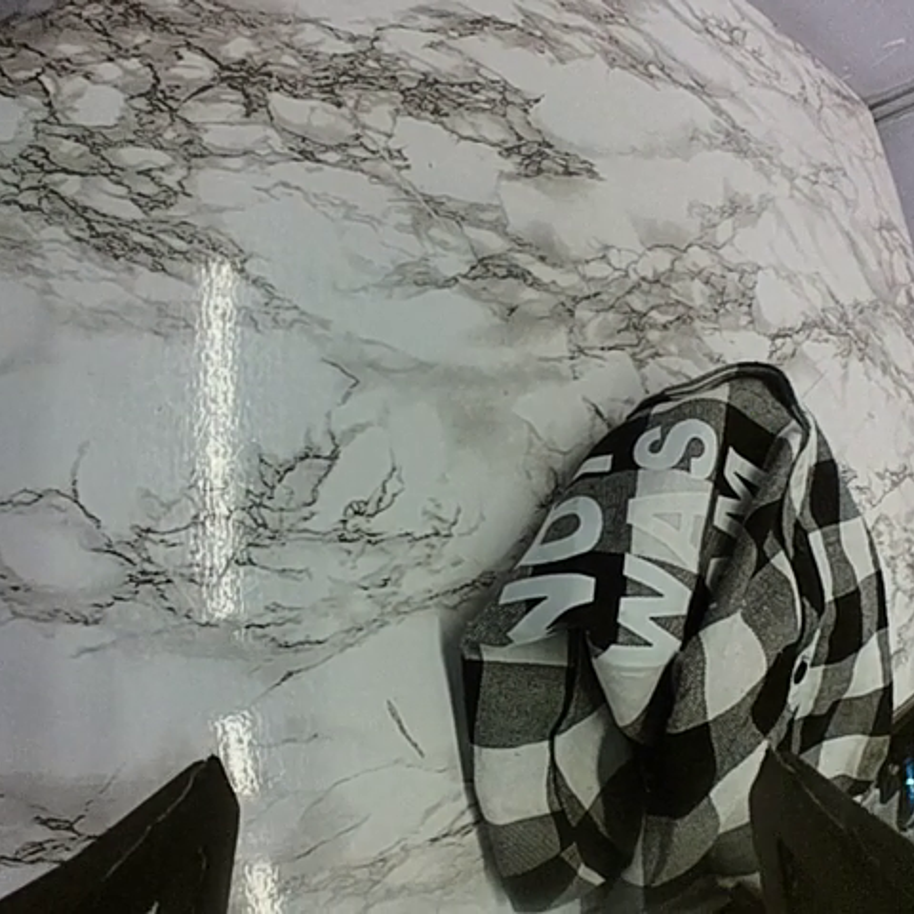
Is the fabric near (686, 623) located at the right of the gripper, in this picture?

Yes

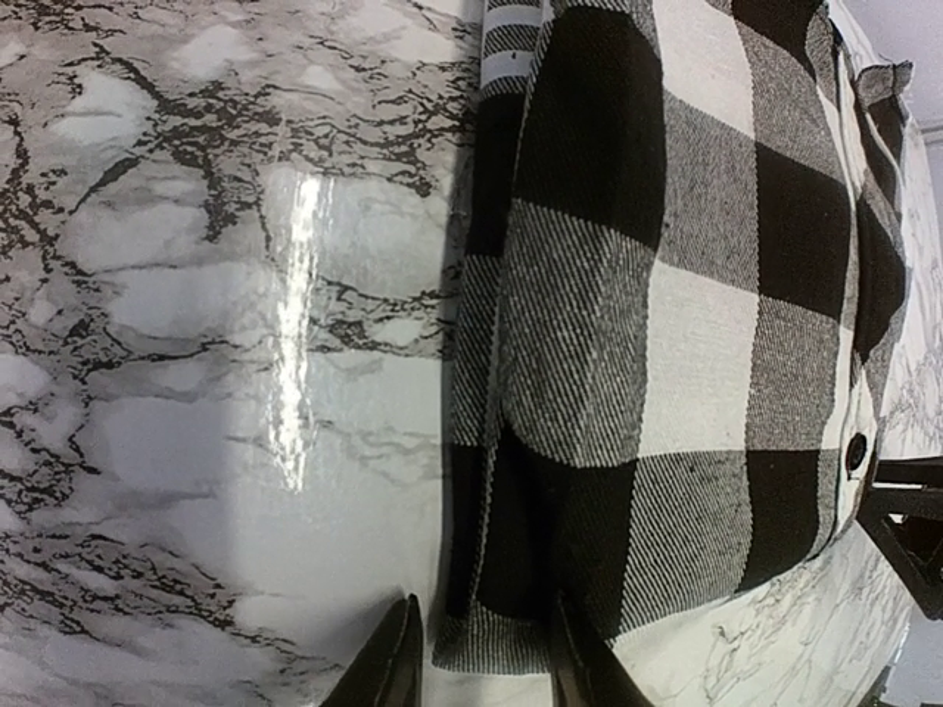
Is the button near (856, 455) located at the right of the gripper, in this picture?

Yes

